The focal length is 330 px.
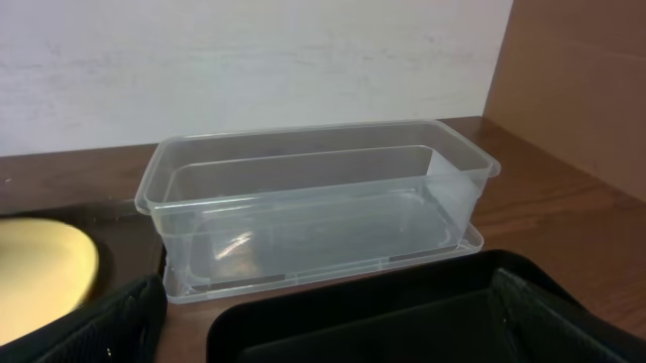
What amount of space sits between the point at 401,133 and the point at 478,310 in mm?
206

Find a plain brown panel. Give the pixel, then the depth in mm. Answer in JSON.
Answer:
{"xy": [580, 71], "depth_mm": 494}

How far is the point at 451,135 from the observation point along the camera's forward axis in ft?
1.173

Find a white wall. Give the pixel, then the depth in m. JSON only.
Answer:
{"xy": [252, 61], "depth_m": 0.545}

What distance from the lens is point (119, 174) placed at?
481 millimetres

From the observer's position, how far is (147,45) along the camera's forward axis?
0.498m

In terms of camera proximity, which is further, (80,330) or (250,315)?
(250,315)

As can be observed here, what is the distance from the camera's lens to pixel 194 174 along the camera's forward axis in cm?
34.4

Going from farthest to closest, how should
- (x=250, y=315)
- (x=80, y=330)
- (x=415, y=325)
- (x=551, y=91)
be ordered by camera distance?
(x=551, y=91)
(x=415, y=325)
(x=250, y=315)
(x=80, y=330)

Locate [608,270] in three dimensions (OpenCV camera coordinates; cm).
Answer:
(28.9, 9.1, 32.6)

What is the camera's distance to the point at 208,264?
0.288m

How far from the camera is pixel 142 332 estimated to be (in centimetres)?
8.5

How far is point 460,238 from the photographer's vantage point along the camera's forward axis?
34.5 centimetres

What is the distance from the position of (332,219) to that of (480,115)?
1.860 ft

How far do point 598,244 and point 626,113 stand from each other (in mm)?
211

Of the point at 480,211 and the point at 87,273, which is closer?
the point at 87,273

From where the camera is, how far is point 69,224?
0.373m

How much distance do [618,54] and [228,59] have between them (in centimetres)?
56.6

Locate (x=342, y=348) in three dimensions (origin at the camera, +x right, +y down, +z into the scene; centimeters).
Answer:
(1.8, 12.9, 24.9)
